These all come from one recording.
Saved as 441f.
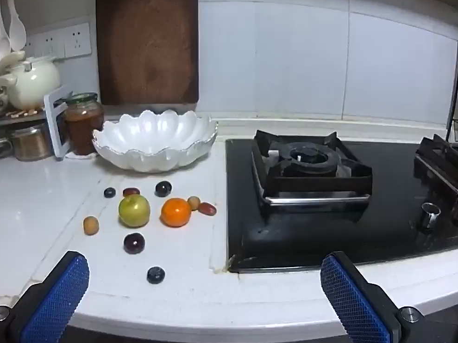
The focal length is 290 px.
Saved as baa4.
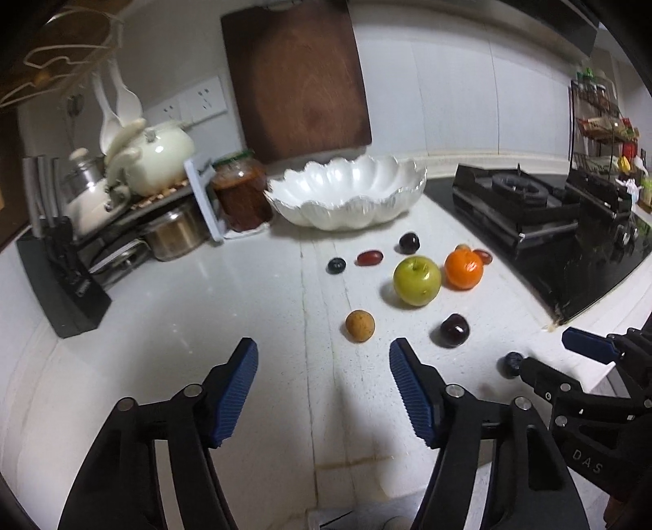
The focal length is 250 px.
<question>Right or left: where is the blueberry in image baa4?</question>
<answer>right</answer>
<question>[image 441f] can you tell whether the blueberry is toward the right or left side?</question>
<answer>left</answer>
